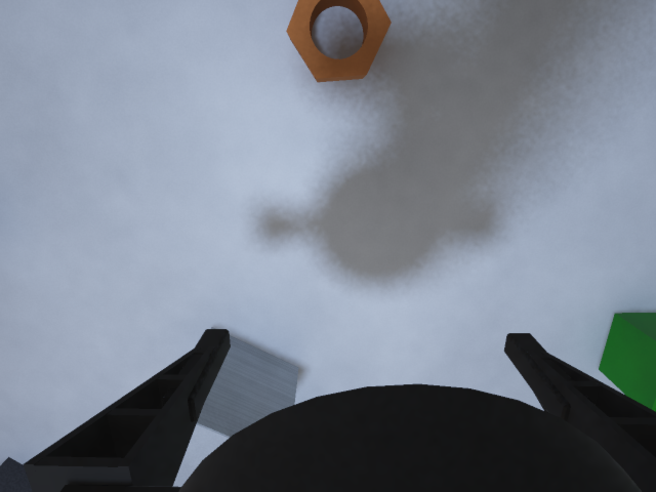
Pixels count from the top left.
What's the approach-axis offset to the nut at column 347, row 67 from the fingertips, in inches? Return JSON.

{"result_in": 3.0}

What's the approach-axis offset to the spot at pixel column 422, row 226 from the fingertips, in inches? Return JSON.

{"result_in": 3.9}

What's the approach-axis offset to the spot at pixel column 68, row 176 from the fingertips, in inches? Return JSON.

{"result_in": 3.7}

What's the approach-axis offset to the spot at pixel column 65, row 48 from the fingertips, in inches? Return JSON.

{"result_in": 3.7}

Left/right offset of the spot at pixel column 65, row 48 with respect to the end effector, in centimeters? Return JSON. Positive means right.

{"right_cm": -13.9}

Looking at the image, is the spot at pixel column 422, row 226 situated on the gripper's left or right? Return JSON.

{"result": "right"}

